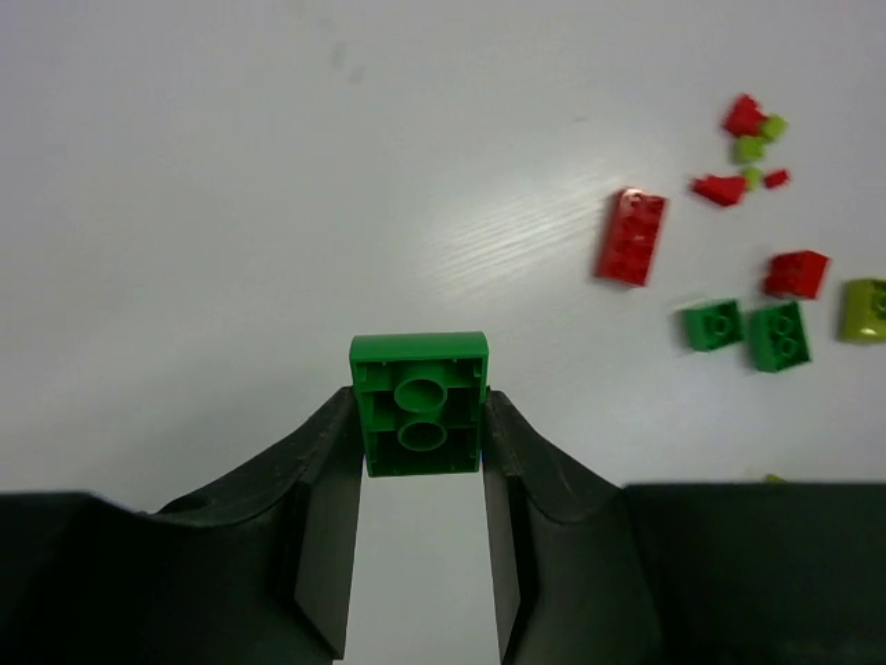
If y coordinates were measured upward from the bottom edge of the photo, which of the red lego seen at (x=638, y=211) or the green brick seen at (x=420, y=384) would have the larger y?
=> The red lego
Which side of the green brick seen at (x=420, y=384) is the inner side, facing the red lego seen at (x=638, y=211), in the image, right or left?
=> Right
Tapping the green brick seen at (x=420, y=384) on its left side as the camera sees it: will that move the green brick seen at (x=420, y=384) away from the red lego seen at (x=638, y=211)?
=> No
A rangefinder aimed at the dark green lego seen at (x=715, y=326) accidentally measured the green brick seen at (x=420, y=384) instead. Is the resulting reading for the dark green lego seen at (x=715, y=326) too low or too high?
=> Too low
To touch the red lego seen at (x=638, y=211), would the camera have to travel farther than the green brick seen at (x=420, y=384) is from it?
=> Yes
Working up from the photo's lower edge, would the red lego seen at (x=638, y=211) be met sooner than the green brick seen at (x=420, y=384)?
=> No
